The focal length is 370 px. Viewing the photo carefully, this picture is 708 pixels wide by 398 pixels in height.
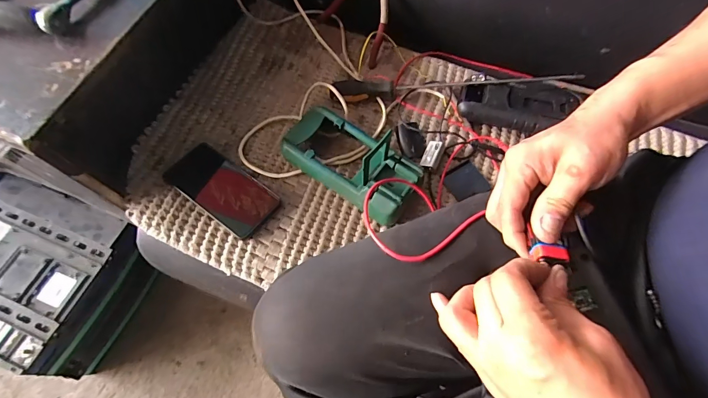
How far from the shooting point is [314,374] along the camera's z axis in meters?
0.318

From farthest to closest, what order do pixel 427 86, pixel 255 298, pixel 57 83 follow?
pixel 427 86 → pixel 255 298 → pixel 57 83

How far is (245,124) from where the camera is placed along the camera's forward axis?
2.009 ft

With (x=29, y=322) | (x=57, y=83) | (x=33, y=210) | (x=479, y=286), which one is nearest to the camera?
(x=479, y=286)

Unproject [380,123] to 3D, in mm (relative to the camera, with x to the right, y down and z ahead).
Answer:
(43, -120, 575)

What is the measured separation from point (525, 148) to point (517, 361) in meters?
0.164

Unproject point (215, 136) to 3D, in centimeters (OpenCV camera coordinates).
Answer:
(-22.0, -10.1, 60.0)

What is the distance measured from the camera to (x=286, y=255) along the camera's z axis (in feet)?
1.663

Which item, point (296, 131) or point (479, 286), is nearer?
point (479, 286)

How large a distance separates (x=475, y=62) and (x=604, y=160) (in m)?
0.440

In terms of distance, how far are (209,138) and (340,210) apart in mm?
247

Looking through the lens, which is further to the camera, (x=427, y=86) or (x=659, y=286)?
(x=427, y=86)

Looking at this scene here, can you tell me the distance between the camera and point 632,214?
1.030 ft

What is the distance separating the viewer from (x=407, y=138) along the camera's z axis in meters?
0.562

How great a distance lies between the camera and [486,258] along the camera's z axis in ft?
1.061

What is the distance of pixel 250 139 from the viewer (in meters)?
0.593

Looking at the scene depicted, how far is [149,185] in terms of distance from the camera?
56.0cm

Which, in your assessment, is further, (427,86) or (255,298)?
(427,86)

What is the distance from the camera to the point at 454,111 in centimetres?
60.5

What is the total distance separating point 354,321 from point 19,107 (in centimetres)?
42.8

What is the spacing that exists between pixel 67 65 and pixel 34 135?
95 mm

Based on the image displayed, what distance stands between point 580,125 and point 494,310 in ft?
0.540

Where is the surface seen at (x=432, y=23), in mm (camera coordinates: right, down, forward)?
(137, -301, 617)
